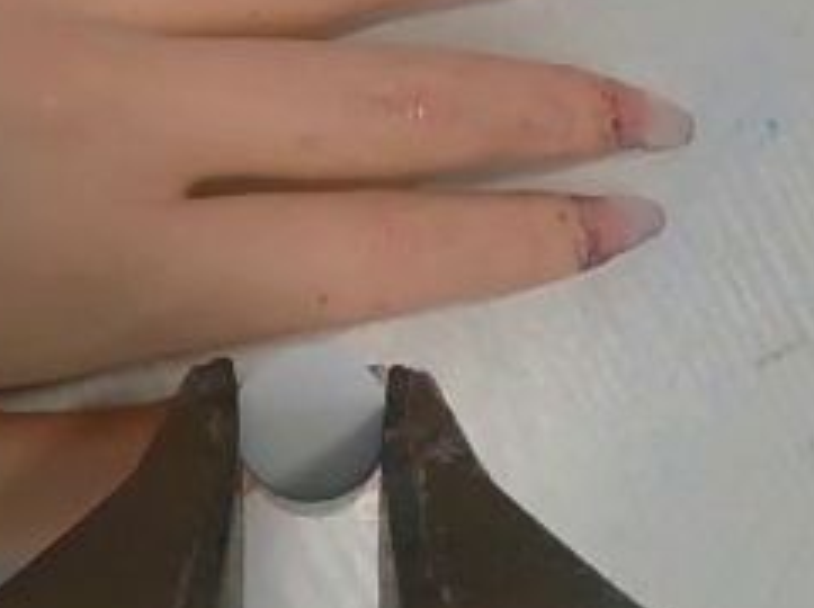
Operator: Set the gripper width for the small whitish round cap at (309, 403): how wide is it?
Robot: 1.3 centimeters
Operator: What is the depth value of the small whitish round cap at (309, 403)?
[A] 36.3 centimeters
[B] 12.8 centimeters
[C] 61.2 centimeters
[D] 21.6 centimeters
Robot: [B] 12.8 centimeters
